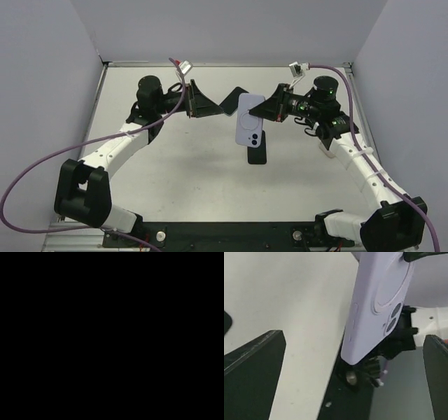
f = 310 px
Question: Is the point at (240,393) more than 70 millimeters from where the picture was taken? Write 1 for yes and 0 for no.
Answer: 1

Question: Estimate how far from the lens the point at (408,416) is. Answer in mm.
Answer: about 777 millimeters

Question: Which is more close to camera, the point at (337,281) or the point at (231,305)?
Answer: the point at (231,305)

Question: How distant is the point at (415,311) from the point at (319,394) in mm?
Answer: about 231 millimeters

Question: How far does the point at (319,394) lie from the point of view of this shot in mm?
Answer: about 549 millimeters

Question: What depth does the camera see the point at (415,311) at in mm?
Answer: about 567 millimeters

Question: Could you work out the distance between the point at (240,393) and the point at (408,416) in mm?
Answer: about 729 millimeters

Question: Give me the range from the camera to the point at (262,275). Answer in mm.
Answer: about 514 millimeters

